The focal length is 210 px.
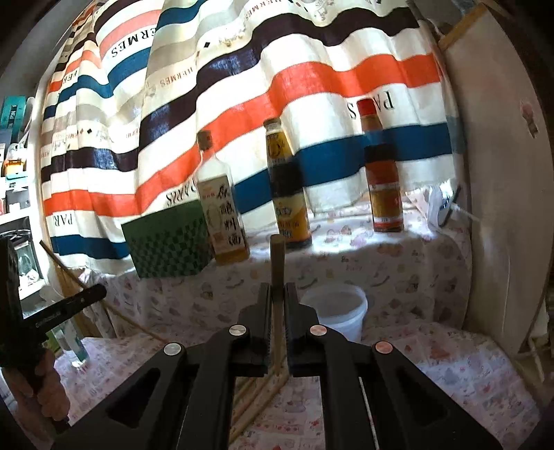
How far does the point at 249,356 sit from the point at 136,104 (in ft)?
2.02

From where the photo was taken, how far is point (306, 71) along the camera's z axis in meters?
0.26

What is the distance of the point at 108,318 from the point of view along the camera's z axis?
51.1cm

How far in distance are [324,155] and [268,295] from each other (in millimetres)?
259

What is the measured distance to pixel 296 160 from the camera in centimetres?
35.0

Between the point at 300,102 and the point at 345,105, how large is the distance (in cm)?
10.3

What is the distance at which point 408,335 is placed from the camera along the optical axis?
0.28 meters

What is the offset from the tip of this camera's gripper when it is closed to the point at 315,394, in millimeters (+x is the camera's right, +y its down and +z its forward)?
(51, 182, 95)

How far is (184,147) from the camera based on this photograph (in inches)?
16.71

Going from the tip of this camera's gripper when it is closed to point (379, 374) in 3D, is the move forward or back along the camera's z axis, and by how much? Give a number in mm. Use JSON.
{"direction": "back", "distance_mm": 76}

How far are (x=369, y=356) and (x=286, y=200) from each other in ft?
1.05

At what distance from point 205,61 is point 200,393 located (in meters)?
0.51

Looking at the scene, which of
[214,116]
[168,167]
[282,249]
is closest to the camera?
[282,249]

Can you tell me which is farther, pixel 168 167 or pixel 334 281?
pixel 168 167

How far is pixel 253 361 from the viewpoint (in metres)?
0.07

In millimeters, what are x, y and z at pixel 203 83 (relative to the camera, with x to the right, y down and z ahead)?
(-150, -306, 336)

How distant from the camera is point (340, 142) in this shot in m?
0.30

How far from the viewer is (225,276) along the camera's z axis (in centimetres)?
38.5

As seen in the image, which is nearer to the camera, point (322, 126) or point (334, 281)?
point (322, 126)

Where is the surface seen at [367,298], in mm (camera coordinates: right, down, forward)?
(163, 116, 346)

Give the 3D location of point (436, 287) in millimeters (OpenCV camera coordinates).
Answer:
(300, 102, 308)

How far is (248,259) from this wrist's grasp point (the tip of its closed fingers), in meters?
0.27

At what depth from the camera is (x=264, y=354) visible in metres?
0.07

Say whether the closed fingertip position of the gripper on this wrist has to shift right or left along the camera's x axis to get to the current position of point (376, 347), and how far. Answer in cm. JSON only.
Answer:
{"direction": "right", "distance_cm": 3.6}

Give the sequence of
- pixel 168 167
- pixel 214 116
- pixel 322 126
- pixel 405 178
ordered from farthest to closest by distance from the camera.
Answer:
1. pixel 168 167
2. pixel 214 116
3. pixel 405 178
4. pixel 322 126

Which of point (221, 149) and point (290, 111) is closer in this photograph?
point (290, 111)

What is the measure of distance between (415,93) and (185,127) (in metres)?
0.48
